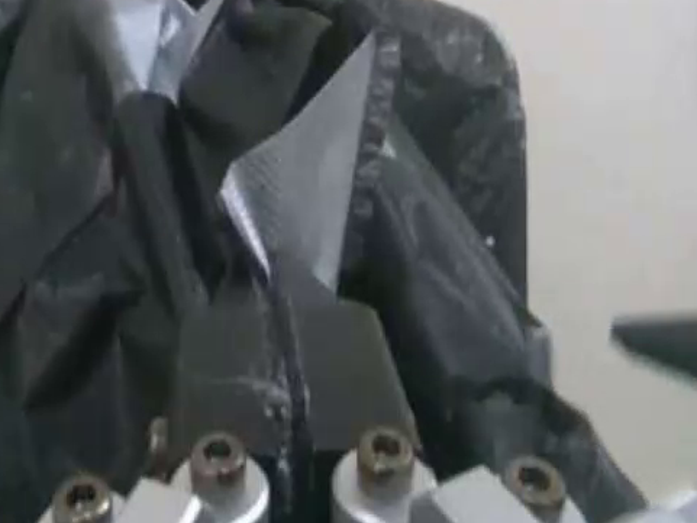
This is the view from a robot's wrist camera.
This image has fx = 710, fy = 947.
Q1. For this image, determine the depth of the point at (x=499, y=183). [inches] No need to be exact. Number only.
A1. 12

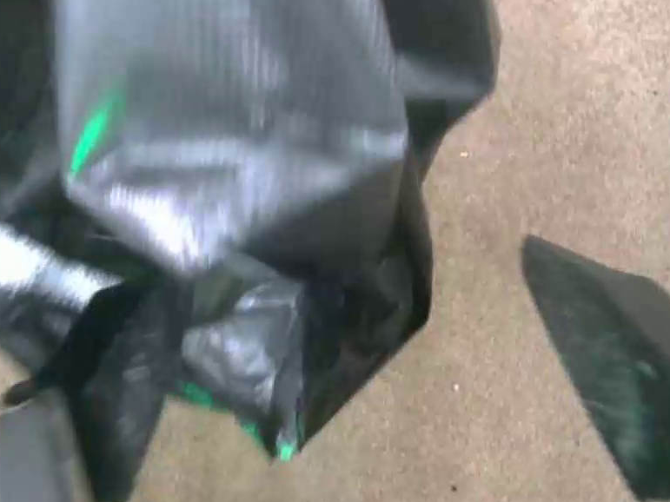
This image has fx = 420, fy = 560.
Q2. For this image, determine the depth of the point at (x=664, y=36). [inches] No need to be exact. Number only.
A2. 17

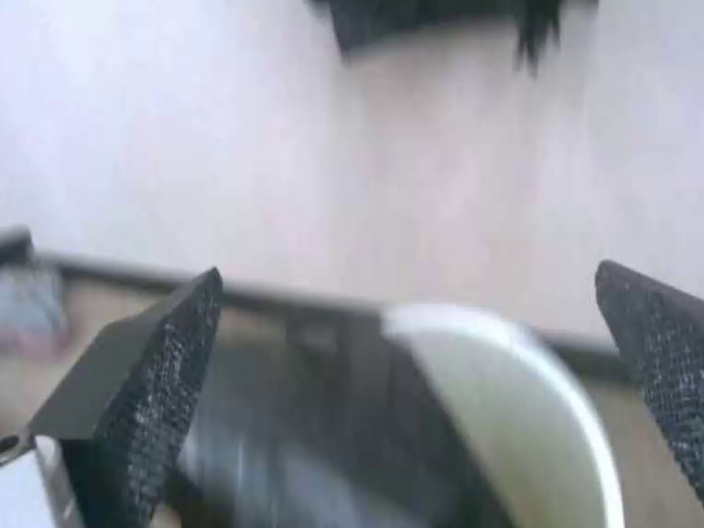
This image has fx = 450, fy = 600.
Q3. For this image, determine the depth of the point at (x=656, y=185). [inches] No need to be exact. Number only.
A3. 19

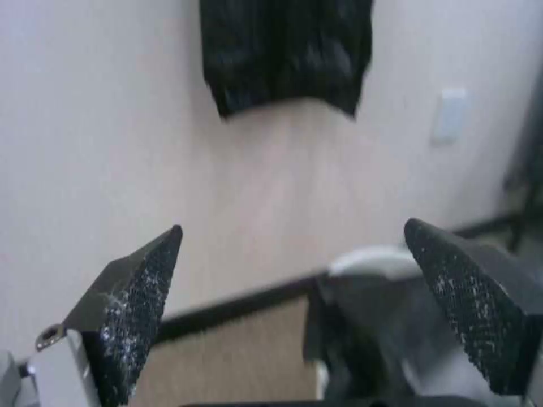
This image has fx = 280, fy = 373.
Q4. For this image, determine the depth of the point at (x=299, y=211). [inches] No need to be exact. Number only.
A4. 26

